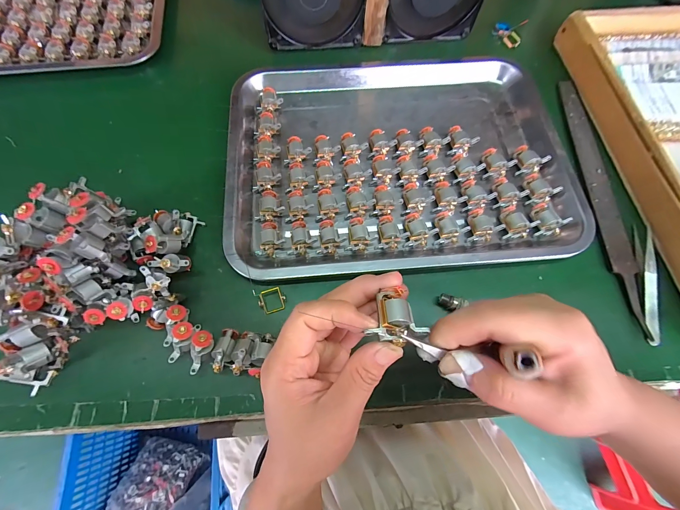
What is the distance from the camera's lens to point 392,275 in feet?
0.555

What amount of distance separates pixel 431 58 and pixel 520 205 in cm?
26.7

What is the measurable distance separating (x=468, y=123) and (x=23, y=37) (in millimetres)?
562

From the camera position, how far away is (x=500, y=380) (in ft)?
0.462

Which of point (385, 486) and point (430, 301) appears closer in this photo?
point (430, 301)

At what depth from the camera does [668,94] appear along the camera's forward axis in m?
0.332

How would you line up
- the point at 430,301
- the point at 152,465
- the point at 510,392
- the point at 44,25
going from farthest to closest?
the point at 152,465
the point at 44,25
the point at 430,301
the point at 510,392

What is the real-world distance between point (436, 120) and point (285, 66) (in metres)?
0.229

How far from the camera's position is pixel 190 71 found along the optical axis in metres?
0.405

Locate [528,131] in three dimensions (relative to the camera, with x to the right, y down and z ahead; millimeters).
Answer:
(220, -145, 349)

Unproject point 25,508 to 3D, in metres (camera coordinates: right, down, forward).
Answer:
(-0.915, 0.738, 0.869)

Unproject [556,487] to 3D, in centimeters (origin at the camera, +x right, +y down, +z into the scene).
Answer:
(63.4, 68.0, 87.5)

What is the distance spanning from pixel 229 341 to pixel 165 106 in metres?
0.330

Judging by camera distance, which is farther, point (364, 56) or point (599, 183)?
point (364, 56)

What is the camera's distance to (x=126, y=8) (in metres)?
0.402

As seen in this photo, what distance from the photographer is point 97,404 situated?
0.240 m

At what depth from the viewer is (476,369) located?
14.8 centimetres

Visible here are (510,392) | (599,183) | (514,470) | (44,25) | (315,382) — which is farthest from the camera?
(44,25)

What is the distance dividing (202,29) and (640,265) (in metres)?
0.601

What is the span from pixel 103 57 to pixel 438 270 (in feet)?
1.569

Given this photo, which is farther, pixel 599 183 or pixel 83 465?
pixel 83 465

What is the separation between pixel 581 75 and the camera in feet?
1.195

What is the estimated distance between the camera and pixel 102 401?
0.241m
